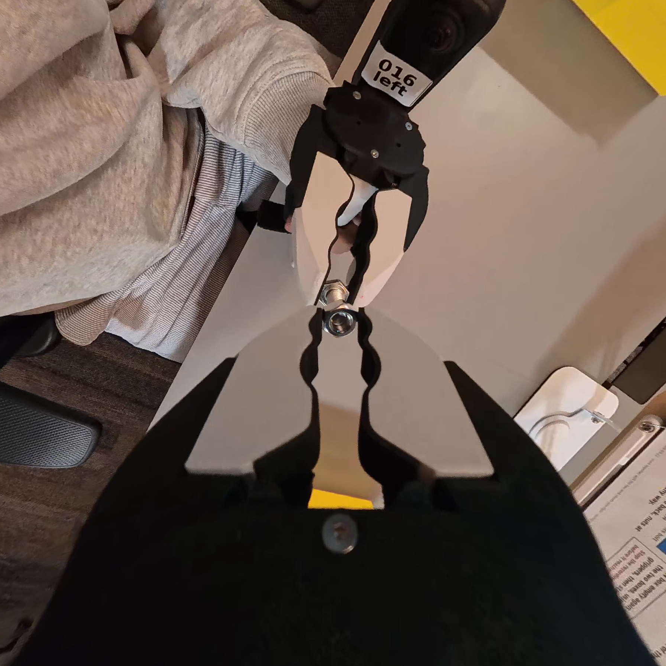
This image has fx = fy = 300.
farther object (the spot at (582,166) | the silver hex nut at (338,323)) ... The spot at (582,166)
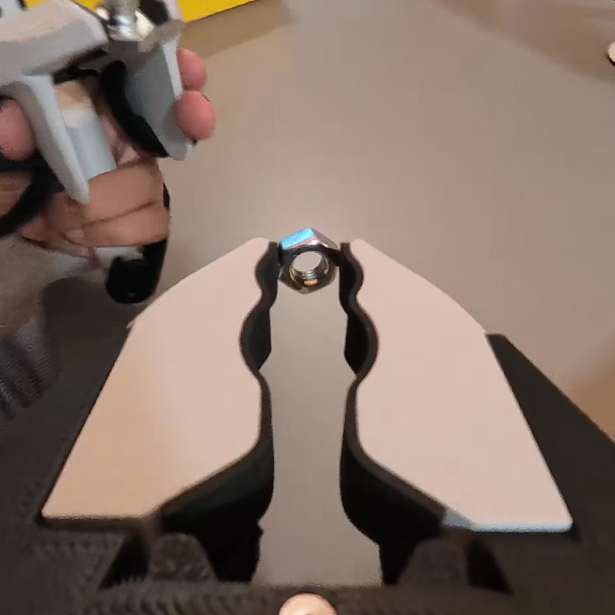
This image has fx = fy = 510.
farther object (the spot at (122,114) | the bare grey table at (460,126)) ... The bare grey table at (460,126)
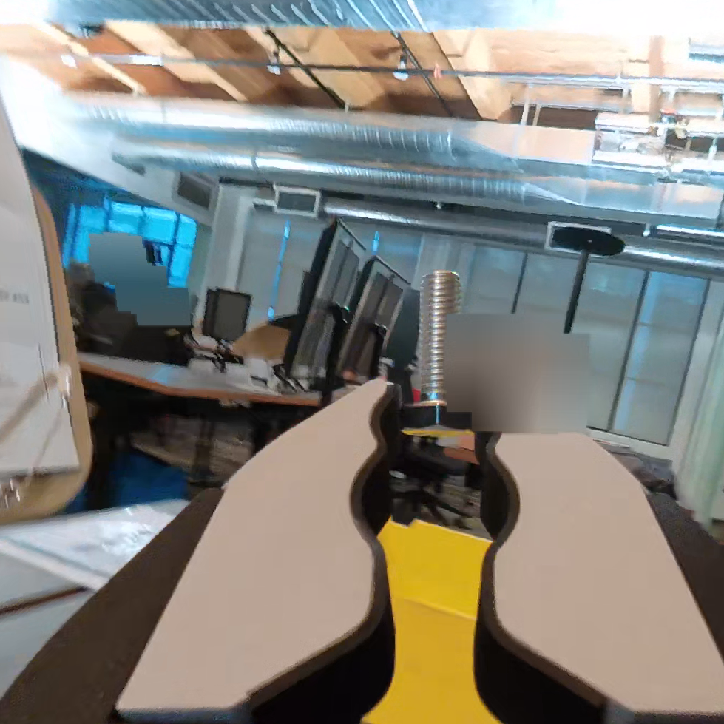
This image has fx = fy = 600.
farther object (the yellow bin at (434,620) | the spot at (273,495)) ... The yellow bin at (434,620)
